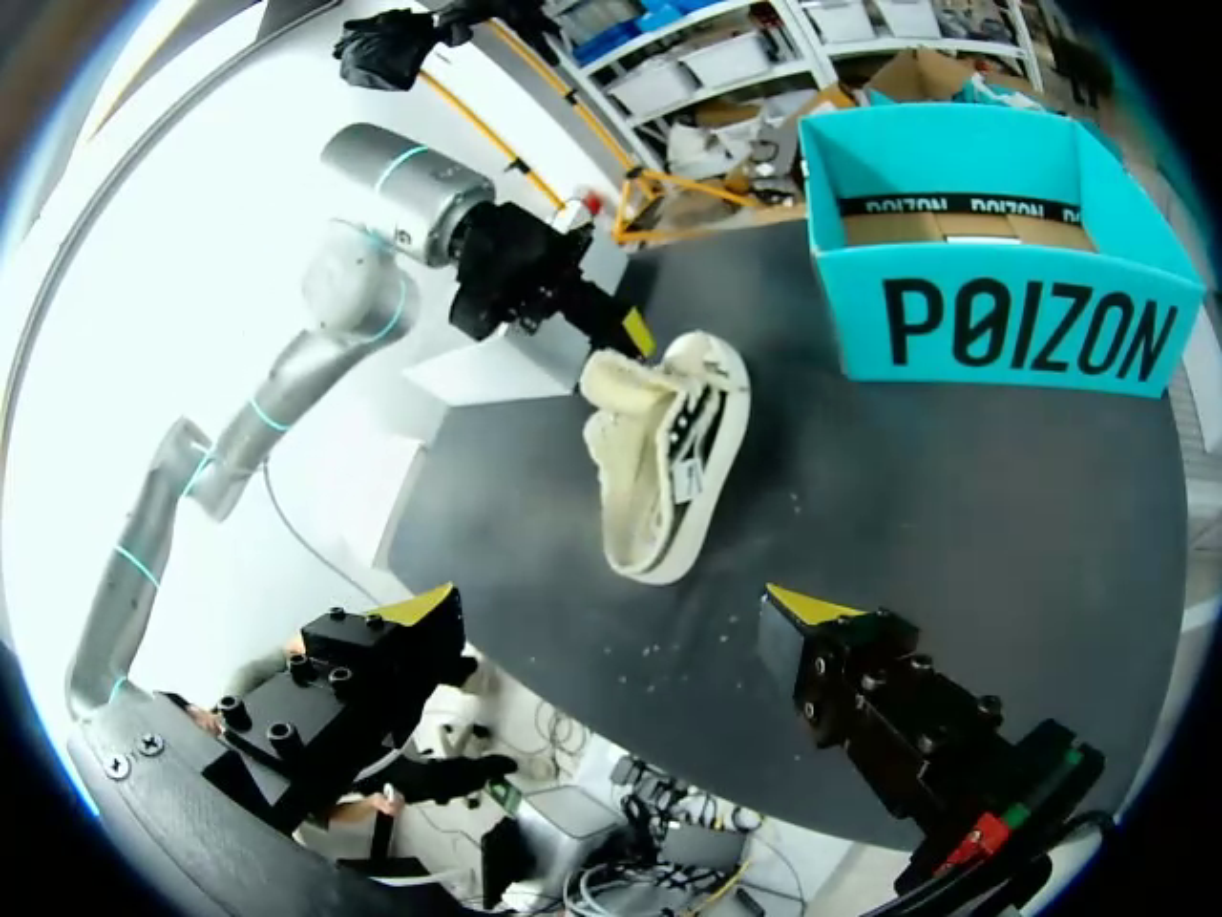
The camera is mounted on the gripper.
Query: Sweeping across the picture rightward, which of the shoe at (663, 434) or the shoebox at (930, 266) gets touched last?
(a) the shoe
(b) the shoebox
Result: (b)
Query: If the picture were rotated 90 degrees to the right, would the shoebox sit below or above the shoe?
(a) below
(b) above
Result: (a)
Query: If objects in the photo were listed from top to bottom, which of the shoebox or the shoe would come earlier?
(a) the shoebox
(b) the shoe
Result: (a)
